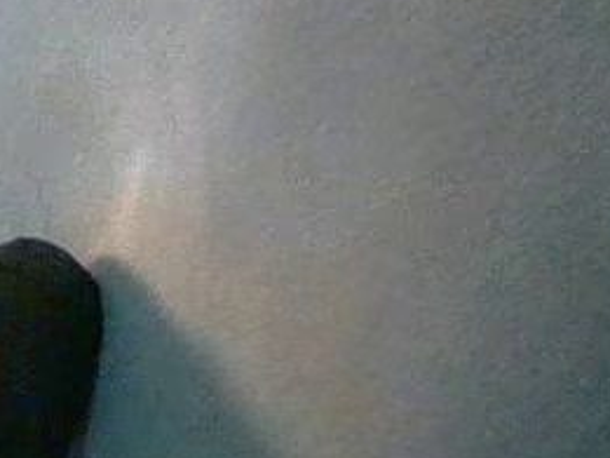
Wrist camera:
how much farther is point (59, 73) compared to point (334, 381)
Answer in a sentence.
How much farther point (59, 73) is than point (334, 381) from the camera: 2.1 cm.
Measure the straight-line distance from point (59, 73) to point (334, 381). Answer in a sentence.
Taking depth into account, point (59, 73) and point (334, 381) are 5.1 cm apart.
Find out if point (317, 99) is farther than 6 cm from the camera
(Y/N)
Y
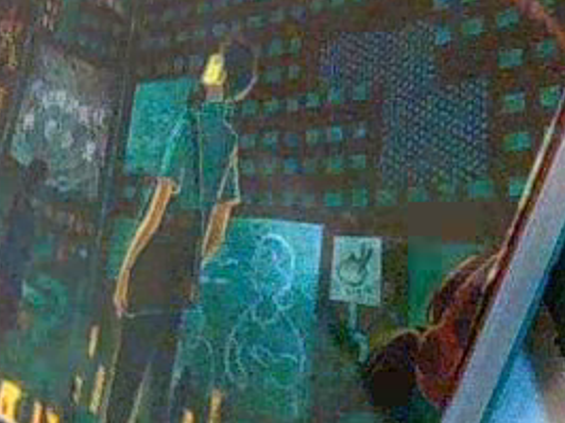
how much farther is point (137, 413) compared to point (268, 126)
Answer in a sentence.
How much farther point (137, 413) is than point (268, 126) from the camera: 2.1 cm.
Measure the straight-line distance from point (268, 126) to point (258, 336). Answer in a sentence.
Taking depth into account, point (268, 126) and point (258, 336) are 2.7 cm apart.
Find out if point (128, 239) is farther than 20 cm from the camera
(Y/N)
N
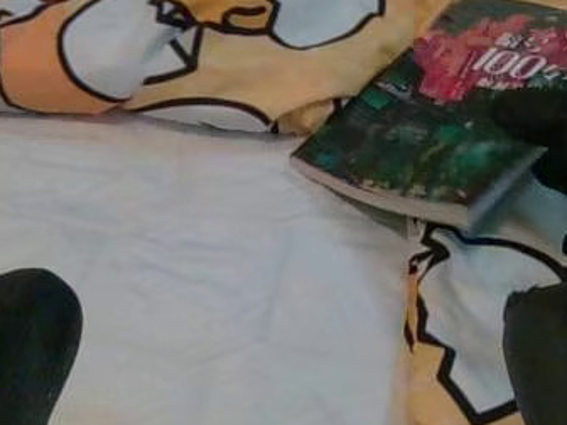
Measure the straight-line distance from point (156, 46) to point (31, 83). Answer in a sentence.
Taking depth into account, point (156, 46) and point (31, 83) are 9.6 cm apart.
Find out if point (156, 46) is farther than 80 cm from the camera
(Y/N)
N
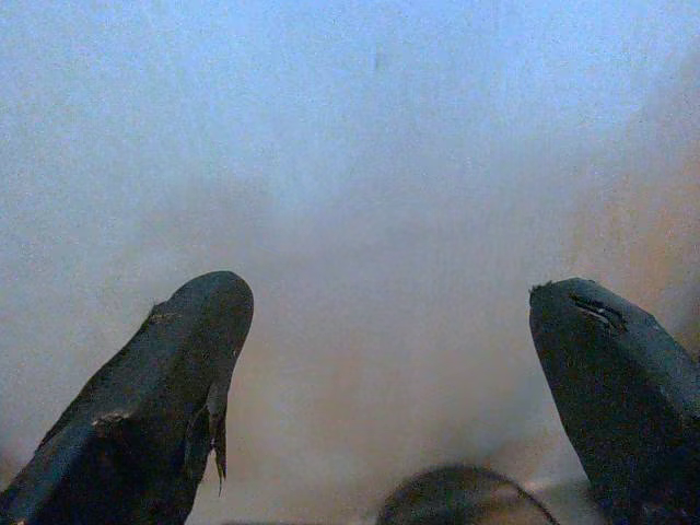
Measure the straight-line distance from point (378, 53) to point (183, 127). Answer in a sentence.
Taking depth into account, point (378, 53) and point (183, 127) are 10.8 cm apart.
Find out if point (378, 53) is farther than 40 cm from the camera
(Y/N)
N
